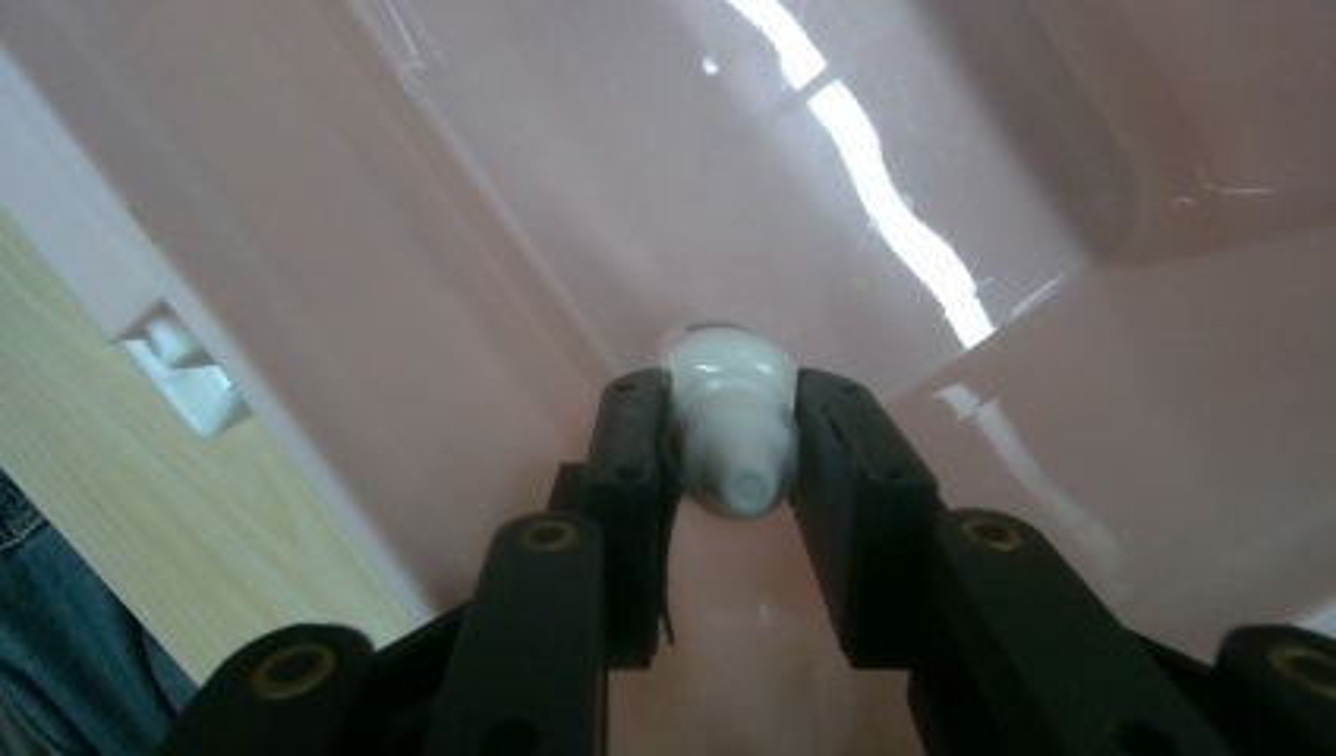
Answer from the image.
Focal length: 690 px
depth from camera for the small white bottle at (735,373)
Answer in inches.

4.1 inches.

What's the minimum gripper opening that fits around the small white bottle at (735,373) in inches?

0.7 inches.

